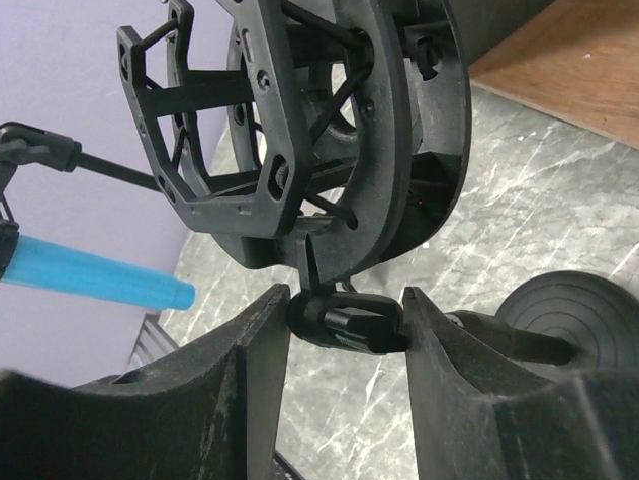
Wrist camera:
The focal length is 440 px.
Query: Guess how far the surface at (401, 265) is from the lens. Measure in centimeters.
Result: From the lens, the surface at (401, 265) is about 40.9 cm away.
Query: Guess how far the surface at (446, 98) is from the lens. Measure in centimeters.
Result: From the lens, the surface at (446, 98) is about 10.9 cm away.
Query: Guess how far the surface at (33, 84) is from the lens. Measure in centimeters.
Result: From the lens, the surface at (33, 84) is about 67.0 cm away.
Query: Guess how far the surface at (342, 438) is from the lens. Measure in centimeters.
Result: From the lens, the surface at (342, 438) is about 41.2 cm away.
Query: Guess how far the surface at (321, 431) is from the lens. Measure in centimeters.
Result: From the lens, the surface at (321, 431) is about 43.5 cm away.
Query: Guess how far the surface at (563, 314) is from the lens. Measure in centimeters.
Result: From the lens, the surface at (563, 314) is about 27.3 cm away.
